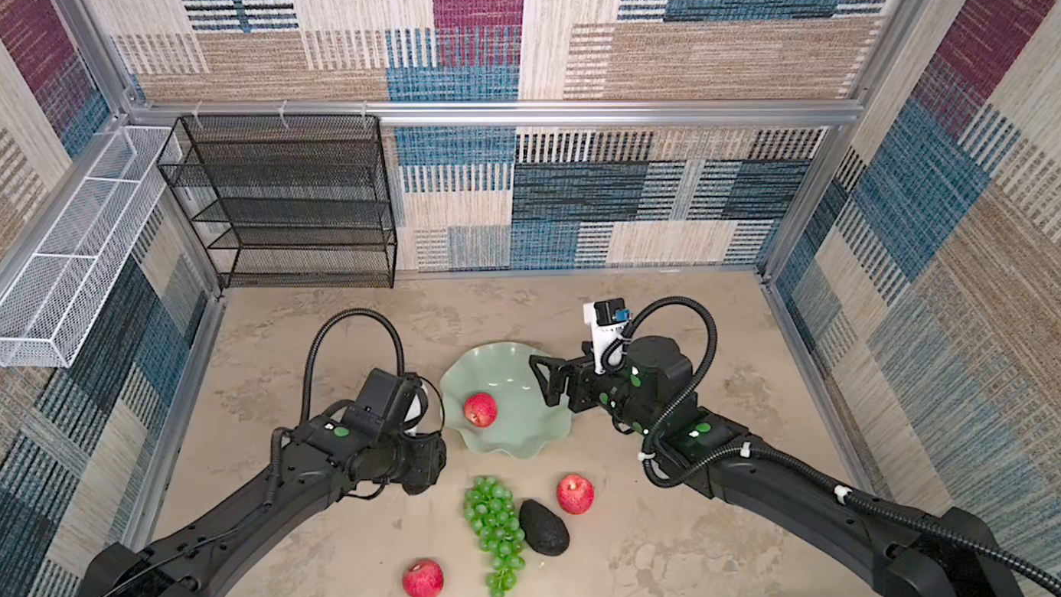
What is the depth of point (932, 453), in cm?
84.3
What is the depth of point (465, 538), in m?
0.87
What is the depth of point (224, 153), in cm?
104.2
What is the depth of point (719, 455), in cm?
58.8
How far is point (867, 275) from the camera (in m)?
0.97
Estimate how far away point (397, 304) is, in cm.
118.8
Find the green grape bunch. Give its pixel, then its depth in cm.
(492, 514), 86.8 cm
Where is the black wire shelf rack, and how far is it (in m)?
(278, 201), 1.129 m
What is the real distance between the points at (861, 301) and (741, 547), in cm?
47.1
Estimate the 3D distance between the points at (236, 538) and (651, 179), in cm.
95.2
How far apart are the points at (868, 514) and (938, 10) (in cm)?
76.7
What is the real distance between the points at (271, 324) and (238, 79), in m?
0.45
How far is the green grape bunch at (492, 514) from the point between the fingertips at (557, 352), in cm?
26.3
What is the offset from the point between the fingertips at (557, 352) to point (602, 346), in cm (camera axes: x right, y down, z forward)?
4.1, -1.2, -10.6
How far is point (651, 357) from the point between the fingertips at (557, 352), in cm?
21.1
